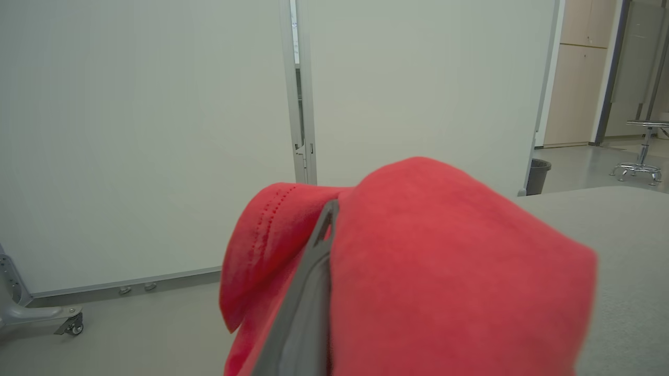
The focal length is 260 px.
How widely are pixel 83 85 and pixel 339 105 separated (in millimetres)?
754

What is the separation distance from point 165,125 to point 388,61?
2.445 ft

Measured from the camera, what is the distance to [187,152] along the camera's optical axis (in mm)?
809

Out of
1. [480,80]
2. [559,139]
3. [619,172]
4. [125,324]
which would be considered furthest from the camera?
[559,139]

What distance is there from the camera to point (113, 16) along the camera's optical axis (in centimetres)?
66.9

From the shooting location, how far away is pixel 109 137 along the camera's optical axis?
0.75 m

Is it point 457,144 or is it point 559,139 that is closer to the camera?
point 457,144

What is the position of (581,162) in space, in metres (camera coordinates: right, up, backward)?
(2.423, 0.251, -2.417)

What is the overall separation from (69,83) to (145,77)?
20.4 cm

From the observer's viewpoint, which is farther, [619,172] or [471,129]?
[619,172]

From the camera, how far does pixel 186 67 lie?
0.75m

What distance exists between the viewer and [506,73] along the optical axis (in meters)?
0.97

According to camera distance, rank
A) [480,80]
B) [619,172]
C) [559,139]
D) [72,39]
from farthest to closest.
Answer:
[559,139], [619,172], [480,80], [72,39]

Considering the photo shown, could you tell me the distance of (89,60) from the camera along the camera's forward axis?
682mm

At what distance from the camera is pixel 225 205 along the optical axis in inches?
34.74

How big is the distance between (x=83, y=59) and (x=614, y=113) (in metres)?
4.89

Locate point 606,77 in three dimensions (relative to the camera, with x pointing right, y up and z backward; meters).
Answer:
(3.271, 1.332, -2.886)

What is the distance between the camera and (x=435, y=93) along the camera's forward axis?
93.1 cm

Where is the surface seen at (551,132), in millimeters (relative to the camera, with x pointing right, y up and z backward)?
(2510, 646, -2880)

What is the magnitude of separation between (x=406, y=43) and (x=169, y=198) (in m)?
0.95

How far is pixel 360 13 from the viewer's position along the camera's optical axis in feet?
2.64

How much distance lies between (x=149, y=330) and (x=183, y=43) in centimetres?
86.7

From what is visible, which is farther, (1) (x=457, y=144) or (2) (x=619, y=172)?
(2) (x=619, y=172)
